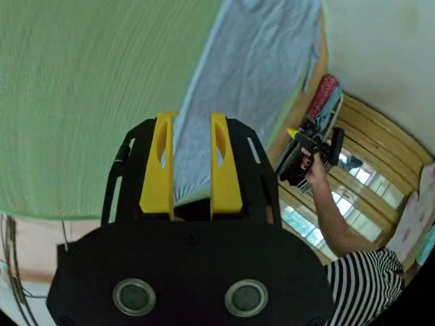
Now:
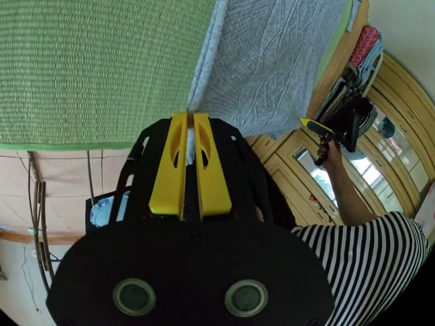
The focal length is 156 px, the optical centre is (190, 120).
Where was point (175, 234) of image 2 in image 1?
on the gripper
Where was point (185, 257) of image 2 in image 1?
on the gripper
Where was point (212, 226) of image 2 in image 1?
on the gripper
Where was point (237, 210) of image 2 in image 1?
on the gripper
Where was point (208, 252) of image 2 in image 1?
on the gripper
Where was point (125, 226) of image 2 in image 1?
on the gripper
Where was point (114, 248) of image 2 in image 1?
on the gripper
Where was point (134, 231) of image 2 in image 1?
on the gripper
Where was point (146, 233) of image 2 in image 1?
on the gripper
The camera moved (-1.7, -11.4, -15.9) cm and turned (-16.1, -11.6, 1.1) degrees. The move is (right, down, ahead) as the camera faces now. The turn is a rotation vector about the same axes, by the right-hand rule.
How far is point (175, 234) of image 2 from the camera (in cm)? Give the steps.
In image 1: it moves with the camera, so can't triangulate
Depth by eye ≈ 4.7 cm
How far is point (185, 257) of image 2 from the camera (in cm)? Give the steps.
In image 1: it moves with the camera, so can't triangulate
Depth by eye ≈ 4.1 cm
